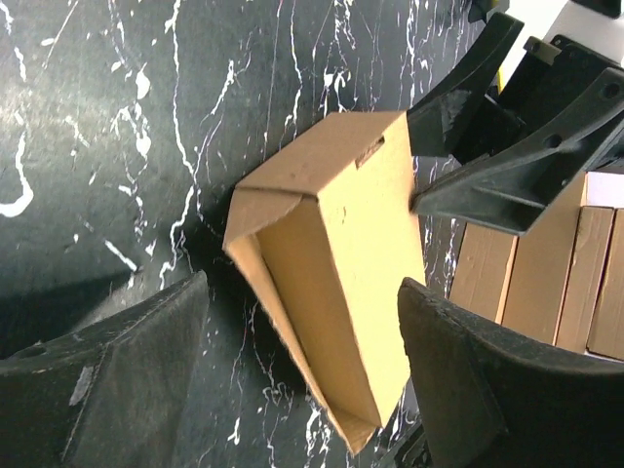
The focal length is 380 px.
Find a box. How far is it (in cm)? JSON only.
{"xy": [324, 233], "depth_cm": 16.7}
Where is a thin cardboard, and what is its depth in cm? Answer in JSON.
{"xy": [538, 283], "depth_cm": 48.7}
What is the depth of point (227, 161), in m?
0.18
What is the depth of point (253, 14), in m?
0.18
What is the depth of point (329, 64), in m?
0.23
